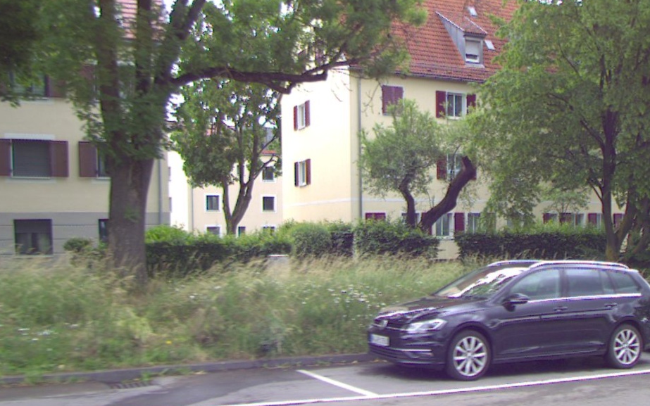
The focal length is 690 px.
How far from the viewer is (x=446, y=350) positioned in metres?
8.28

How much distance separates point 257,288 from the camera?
11.6 metres

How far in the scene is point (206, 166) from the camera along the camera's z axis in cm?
4535

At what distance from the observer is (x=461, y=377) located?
828 cm

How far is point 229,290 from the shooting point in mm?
10264

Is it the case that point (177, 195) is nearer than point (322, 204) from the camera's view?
No

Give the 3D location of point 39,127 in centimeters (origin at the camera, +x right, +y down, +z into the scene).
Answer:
(-1041, -264, 2662)

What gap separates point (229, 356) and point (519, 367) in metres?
3.85

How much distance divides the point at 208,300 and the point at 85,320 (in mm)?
1863

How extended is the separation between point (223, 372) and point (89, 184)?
1967cm

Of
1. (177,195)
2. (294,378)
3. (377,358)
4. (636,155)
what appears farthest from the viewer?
(177,195)

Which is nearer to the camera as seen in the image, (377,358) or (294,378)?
(294,378)

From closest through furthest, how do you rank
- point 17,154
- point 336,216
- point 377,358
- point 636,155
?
1. point 377,358
2. point 636,155
3. point 17,154
4. point 336,216

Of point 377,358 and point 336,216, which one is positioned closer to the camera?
point 377,358

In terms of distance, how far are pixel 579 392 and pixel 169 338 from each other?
17.7ft

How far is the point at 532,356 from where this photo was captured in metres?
9.94

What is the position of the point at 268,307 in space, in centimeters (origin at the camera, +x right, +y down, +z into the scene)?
(-85, 153, 1050)

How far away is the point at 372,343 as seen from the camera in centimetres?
905

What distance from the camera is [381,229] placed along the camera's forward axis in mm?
24824

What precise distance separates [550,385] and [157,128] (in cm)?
1007

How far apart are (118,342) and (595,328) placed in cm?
640

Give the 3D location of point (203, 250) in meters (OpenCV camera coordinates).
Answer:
(-3.58, 1.39, 20.77)

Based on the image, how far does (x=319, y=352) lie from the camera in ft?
32.0
